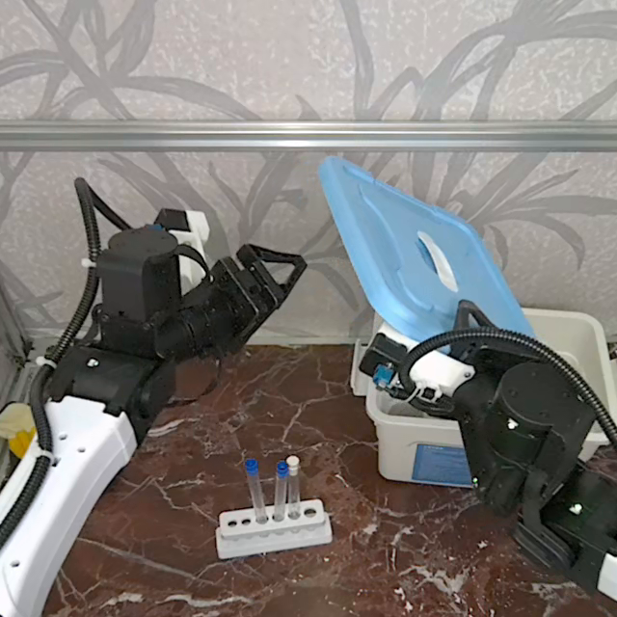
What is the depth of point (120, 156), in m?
1.014
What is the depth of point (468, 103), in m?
0.964
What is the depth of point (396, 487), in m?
1.047
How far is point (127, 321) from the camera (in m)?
0.585
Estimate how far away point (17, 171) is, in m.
1.031
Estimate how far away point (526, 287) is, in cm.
122.3
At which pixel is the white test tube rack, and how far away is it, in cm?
(242, 531), 96.6 cm
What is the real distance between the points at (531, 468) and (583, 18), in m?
0.647
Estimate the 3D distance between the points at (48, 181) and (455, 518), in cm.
77.6
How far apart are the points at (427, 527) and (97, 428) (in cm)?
59.9
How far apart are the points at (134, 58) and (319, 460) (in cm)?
60.9
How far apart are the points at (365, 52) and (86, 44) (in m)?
0.355
